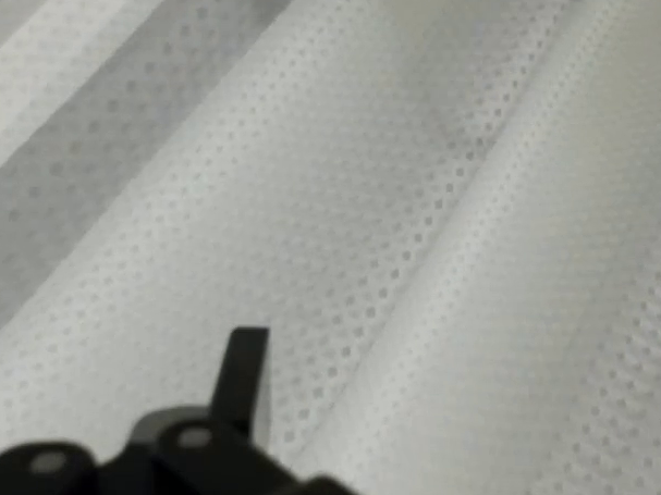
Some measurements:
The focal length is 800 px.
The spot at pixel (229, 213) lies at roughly 32.5 centimetres from the camera.
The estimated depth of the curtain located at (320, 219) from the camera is 31.8 centimetres.
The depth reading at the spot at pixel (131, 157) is 28.5 centimetres.
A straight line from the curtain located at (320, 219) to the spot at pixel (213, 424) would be 20.7 centimetres long.
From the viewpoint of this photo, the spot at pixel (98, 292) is 32.1 centimetres away.
